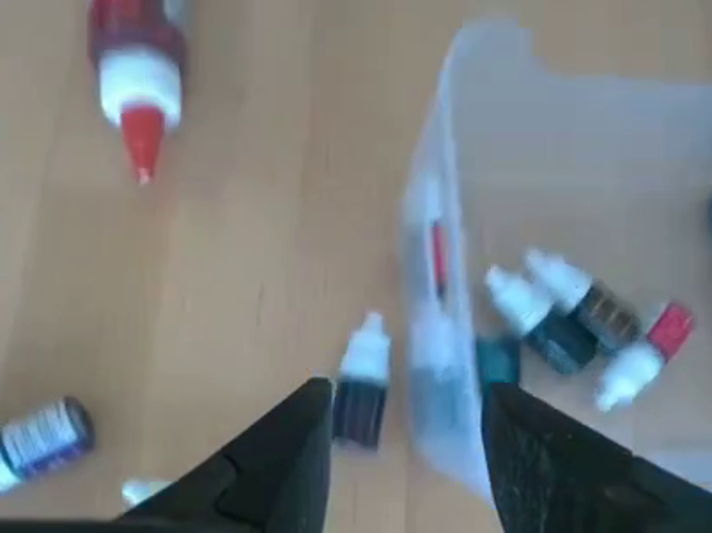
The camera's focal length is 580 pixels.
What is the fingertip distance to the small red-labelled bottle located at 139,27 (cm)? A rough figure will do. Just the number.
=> 17
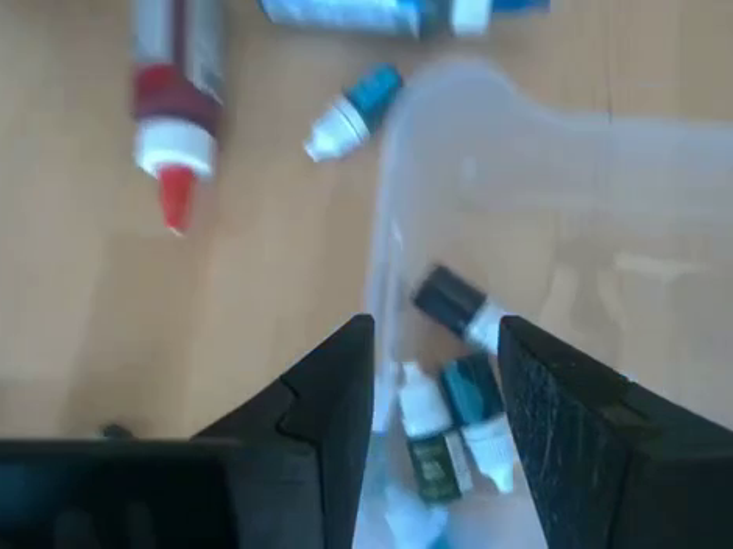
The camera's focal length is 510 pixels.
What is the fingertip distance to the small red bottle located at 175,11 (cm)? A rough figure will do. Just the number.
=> 17
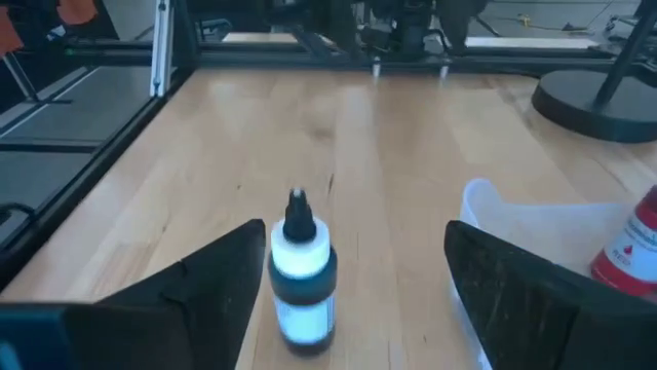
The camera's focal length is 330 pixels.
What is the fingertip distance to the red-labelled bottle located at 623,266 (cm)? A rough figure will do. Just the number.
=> 22
